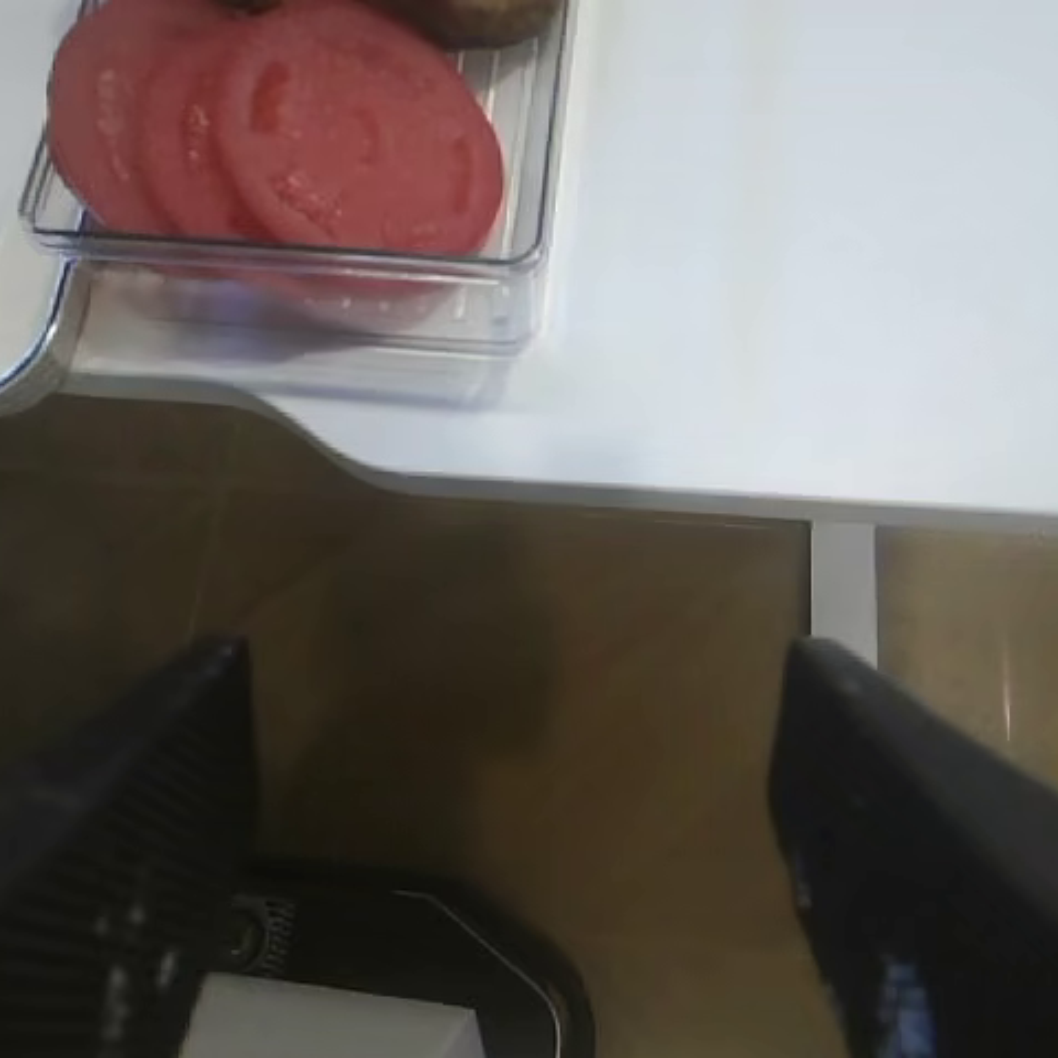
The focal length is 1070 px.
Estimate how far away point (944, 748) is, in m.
0.092
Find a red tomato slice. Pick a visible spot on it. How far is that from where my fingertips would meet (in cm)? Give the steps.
Where the fingertips would meet: pixel (515, 716), depth ≈ 12.2 cm
Red tomato slice: pixel (360, 144), depth ≈ 29.3 cm
Ahead = object depth - fingertip depth = 29.3 - 12.2 = 17.1 cm
Right of the fingertips ≈ -4.3 cm
Down from the fingertips ≈ -12.1 cm
Distance = √(ahead² + right² + down²) = √(17.1² + (-4.3)² + (-12.1)²) = 21.4 cm
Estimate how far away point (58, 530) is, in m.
1.134
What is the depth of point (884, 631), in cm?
104.7
